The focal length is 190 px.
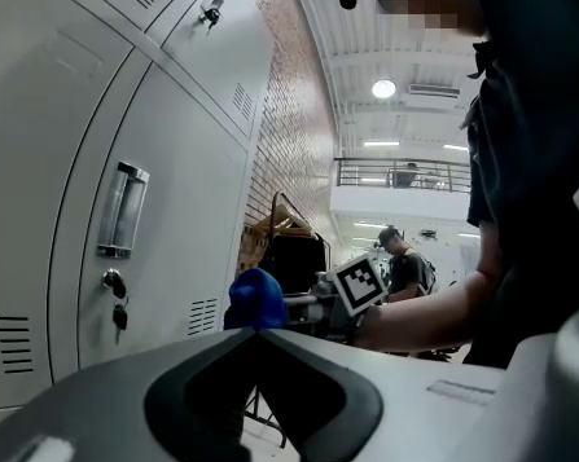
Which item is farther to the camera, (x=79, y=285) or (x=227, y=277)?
(x=227, y=277)

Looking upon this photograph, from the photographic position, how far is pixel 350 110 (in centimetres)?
424.7

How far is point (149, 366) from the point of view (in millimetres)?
55

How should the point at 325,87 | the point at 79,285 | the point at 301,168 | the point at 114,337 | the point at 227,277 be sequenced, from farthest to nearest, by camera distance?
1. the point at 325,87
2. the point at 301,168
3. the point at 227,277
4. the point at 114,337
5. the point at 79,285

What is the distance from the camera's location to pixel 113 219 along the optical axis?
0.516ft

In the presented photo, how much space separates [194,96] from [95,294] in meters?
0.31

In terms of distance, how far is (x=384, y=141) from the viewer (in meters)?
4.57

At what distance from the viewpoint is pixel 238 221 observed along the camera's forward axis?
1.314 feet

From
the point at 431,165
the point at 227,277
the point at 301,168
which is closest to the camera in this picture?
the point at 227,277

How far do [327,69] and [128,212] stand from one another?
4.51 metres

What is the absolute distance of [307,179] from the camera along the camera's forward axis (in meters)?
2.51

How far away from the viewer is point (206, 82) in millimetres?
266

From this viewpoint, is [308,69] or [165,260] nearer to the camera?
[165,260]

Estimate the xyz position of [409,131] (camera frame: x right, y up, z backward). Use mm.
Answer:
(3021, 2424, -4296)

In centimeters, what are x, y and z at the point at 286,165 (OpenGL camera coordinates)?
(-1.5, 62.9, -182.1)

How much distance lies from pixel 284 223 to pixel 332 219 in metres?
3.28

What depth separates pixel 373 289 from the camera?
0.25 meters

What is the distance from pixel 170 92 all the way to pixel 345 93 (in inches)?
192.79

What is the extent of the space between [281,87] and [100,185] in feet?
6.46

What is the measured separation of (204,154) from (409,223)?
4.71 m

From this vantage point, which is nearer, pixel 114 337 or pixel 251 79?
pixel 114 337

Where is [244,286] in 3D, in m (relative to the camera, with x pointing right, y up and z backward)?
(-0.057, -0.072, -0.241)

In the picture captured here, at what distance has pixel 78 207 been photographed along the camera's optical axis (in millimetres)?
120
